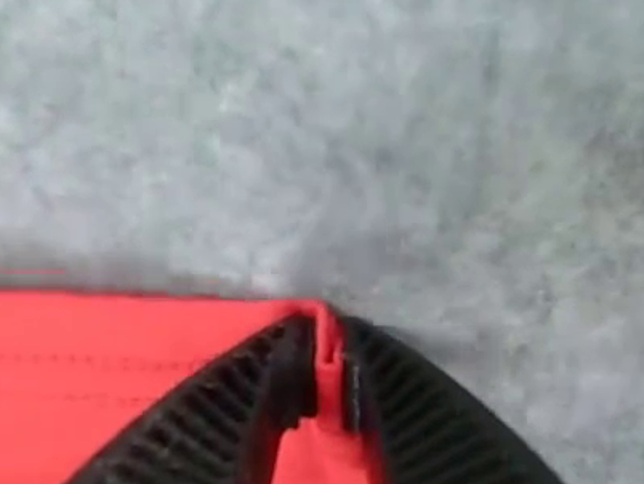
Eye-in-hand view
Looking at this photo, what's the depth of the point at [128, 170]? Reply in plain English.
The point at [128, 170] sits 0.109 m from the camera.

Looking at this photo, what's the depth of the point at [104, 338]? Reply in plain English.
The point at [104, 338] sits 0.121 m from the camera.

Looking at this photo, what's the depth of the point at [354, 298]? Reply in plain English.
The point at [354, 298] sits 0.115 m from the camera.

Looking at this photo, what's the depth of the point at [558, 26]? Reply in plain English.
The point at [558, 26] sits 0.093 m from the camera.

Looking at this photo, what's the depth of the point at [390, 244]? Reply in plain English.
The point at [390, 244] sits 0.110 m from the camera.

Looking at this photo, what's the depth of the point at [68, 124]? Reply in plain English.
The point at [68, 124] sits 0.106 m from the camera.

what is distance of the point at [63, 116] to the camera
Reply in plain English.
From the viewpoint of this photo, the point at [63, 116] is 0.106 m away.

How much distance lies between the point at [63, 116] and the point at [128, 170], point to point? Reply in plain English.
The point at [63, 116] and the point at [128, 170] are 0.012 m apart.

